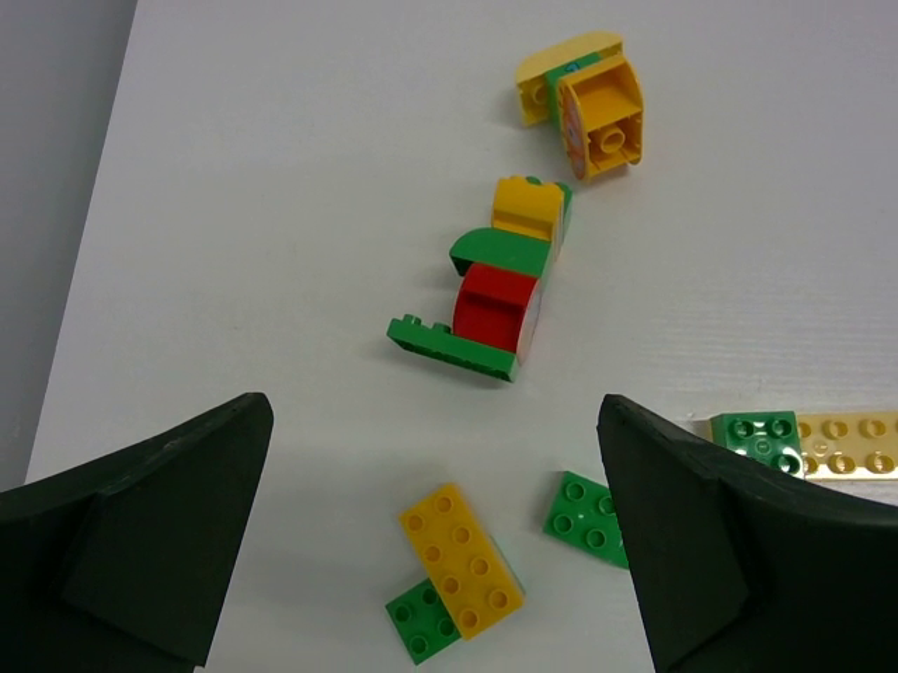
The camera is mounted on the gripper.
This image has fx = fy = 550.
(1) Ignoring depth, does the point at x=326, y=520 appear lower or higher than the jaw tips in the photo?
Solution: lower
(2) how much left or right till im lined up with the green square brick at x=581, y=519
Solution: right: 6.6 centimetres
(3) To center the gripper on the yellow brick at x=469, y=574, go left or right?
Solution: right
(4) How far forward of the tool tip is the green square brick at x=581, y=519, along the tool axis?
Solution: 1.7 centimetres
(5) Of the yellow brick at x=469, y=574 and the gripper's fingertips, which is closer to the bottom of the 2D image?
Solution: the yellow brick at x=469, y=574
